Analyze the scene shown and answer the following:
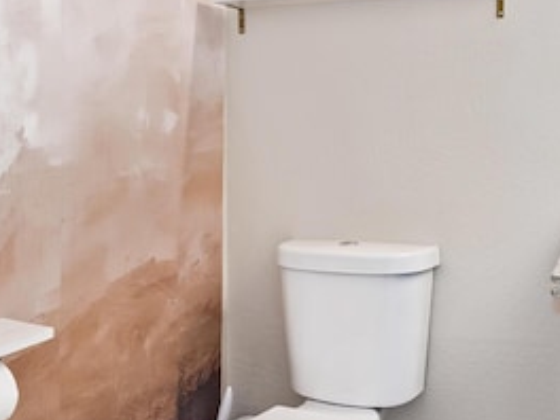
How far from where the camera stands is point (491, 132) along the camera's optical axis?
166 centimetres

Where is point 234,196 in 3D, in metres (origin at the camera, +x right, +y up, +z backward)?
(-0.14, 0.05, -2.09)

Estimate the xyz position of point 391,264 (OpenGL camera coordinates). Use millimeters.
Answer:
(302, -138, -1662)

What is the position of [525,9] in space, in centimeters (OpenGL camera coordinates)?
(67, 55, -158)

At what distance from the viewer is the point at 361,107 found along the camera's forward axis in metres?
1.85

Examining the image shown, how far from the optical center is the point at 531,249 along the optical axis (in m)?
1.66

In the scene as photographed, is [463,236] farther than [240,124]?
No

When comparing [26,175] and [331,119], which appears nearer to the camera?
[26,175]

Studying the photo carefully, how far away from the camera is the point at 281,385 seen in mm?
2098

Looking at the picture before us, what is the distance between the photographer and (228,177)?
2.09 metres

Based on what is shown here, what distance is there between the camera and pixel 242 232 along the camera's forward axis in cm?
209

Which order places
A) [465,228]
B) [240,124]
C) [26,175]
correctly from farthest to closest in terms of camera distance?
1. [240,124]
2. [465,228]
3. [26,175]

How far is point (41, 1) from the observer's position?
1438 mm

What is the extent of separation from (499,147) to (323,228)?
23.5 inches

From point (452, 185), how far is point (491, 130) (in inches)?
7.6

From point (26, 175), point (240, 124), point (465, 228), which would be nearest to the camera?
point (26, 175)

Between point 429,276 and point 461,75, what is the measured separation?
0.58 meters

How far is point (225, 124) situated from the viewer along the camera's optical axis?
207 centimetres

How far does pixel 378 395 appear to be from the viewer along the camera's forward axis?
1.72 meters

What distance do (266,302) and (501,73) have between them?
3.39 ft

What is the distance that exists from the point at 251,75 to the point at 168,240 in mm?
580

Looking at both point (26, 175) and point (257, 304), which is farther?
point (257, 304)

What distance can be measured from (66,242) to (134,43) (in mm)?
540
